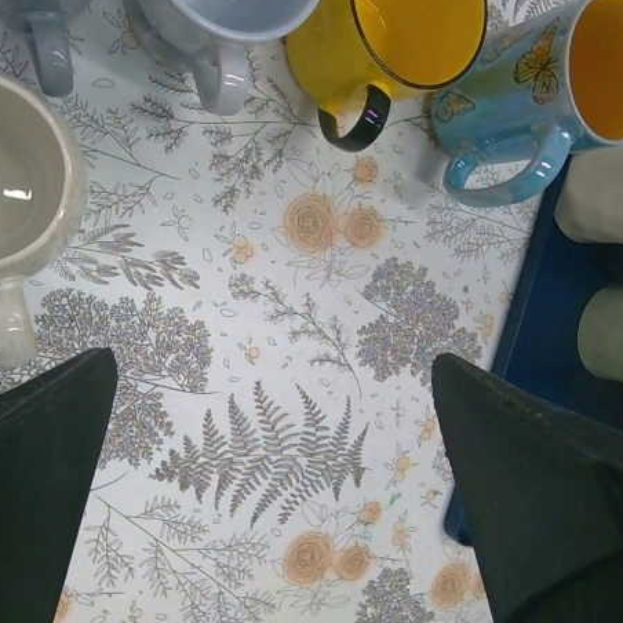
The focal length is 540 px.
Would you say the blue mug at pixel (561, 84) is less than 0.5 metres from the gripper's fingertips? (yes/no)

yes

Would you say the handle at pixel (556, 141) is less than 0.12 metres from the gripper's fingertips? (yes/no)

no

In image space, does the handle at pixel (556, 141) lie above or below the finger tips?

above

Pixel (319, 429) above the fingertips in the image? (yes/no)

no

